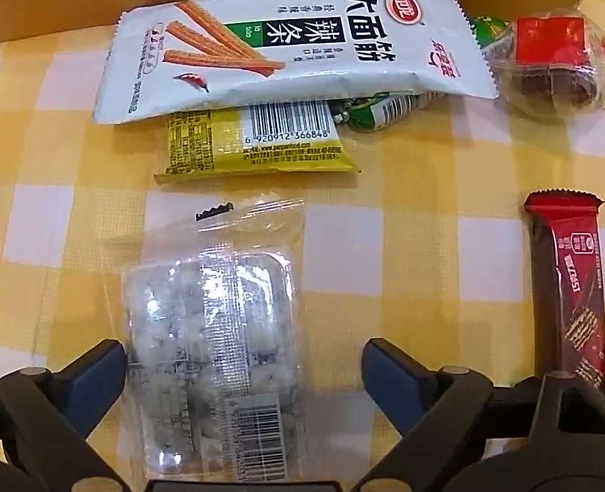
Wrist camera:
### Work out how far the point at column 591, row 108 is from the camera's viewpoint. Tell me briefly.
In camera coordinates, the point at column 591, row 108 has a depth of 161 mm.

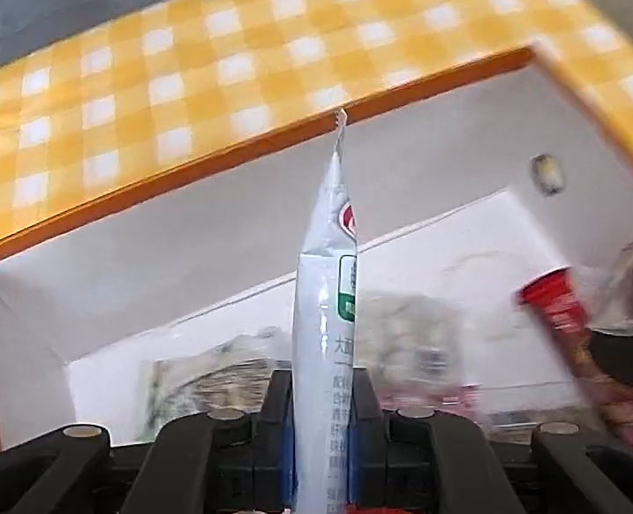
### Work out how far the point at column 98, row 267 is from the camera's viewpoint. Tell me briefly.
In camera coordinates, the point at column 98, row 267 has a depth of 302 mm.

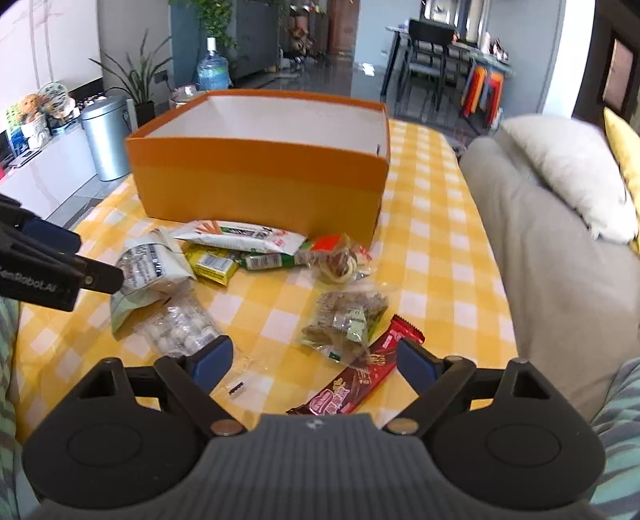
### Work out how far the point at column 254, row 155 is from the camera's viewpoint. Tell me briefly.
In camera coordinates, the point at column 254, row 155 has a depth of 261 mm.

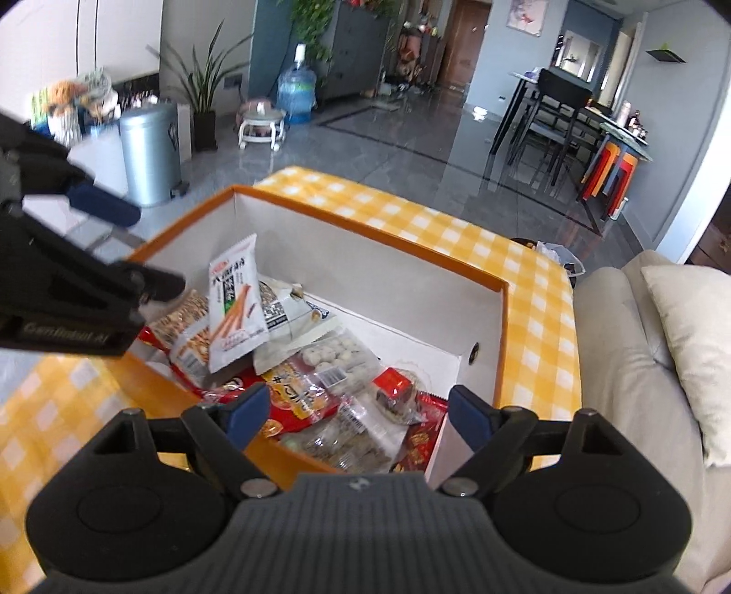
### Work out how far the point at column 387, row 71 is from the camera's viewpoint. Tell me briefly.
In camera coordinates, the point at column 387, row 71 has a depth of 3346 mm.

